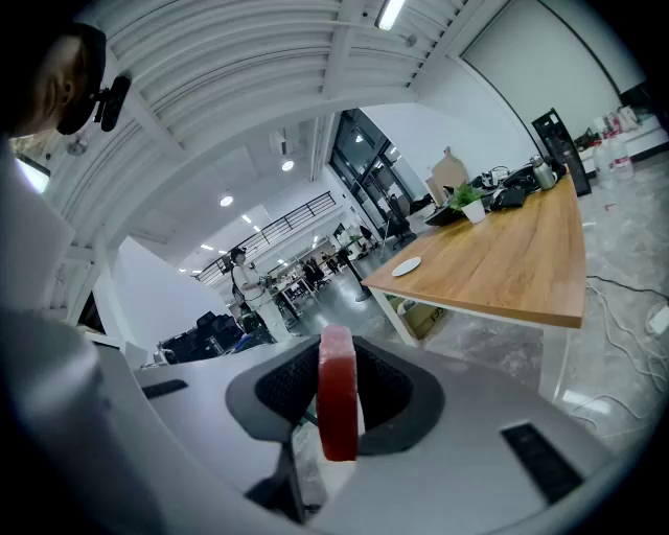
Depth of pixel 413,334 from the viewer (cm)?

Approx. 124.6cm

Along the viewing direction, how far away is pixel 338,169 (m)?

Approx. 6.388m

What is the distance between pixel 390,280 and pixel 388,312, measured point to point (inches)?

Approx. 16.5in

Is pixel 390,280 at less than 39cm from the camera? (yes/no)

No

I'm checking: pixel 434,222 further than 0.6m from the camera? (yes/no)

Yes

